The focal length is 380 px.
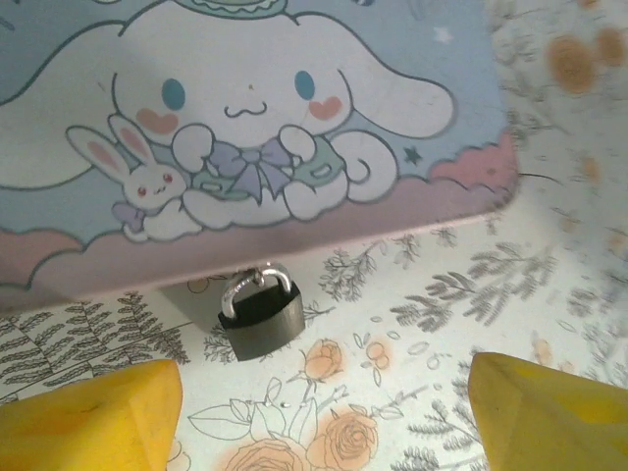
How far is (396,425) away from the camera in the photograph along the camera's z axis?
181mm

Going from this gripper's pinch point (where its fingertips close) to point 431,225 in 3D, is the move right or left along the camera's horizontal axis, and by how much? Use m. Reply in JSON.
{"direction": "right", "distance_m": 0.032}

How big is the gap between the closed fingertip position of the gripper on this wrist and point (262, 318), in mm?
52

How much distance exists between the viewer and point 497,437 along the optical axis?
3.18 inches

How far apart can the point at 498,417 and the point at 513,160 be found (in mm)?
80

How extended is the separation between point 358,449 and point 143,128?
0.161 meters

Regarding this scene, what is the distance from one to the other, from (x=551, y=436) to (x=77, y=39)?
0.127 metres

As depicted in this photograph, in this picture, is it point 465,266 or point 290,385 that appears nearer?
point 290,385

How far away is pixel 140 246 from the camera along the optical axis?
8.9 centimetres

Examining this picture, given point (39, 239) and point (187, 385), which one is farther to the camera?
point (187, 385)

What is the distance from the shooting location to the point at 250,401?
0.536 ft

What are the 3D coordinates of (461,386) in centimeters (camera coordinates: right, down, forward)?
(7.3, 7.6, 19.3)

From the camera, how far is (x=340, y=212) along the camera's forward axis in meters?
0.104

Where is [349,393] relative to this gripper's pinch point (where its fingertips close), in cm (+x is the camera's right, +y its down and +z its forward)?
(1.3, 3.9, 8.2)

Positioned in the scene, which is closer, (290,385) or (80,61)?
(80,61)

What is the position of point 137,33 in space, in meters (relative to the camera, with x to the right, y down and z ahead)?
(-0.045, -0.050, 0.094)

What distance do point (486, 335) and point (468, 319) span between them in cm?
1.4

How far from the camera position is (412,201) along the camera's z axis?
0.111m

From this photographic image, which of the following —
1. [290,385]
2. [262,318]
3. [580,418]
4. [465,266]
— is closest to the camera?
[580,418]

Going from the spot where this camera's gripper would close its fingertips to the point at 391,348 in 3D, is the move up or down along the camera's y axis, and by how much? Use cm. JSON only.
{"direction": "down", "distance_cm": 2.0}

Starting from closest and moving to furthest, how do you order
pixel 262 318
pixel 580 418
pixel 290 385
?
pixel 580 418 → pixel 262 318 → pixel 290 385

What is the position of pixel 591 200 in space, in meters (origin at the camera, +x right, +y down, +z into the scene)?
(0.167, -0.022, 0.231)

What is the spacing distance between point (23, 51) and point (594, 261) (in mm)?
278

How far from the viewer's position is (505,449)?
0.253 feet

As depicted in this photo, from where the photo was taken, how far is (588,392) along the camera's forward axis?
0.071 meters

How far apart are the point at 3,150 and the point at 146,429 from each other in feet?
0.224

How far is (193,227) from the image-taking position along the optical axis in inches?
3.67
